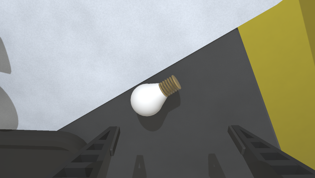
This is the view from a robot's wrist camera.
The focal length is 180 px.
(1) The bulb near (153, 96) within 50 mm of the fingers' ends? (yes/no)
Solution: Yes.
